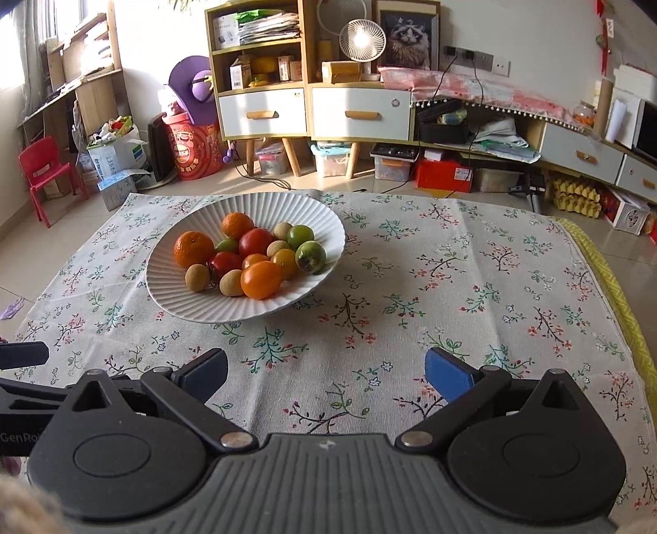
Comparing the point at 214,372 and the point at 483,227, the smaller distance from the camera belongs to the point at 214,372.
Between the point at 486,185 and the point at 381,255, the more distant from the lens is the point at 486,185.
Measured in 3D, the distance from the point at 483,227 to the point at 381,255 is 15.6 centimeters.
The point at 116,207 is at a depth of 122.0 centimeters.
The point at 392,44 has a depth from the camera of 96.5 centimeters.
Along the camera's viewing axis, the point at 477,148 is 95.8 centimeters out.
